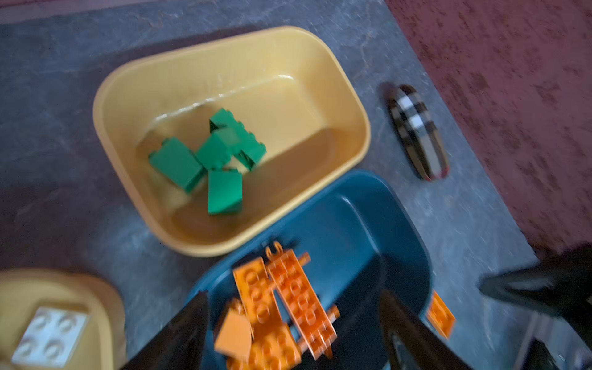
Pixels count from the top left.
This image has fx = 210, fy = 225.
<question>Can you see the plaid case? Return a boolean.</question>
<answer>True</answer>
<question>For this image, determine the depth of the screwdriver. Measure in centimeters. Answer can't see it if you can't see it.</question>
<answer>can't see it</answer>
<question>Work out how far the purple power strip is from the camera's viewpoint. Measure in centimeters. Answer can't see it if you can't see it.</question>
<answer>can't see it</answer>
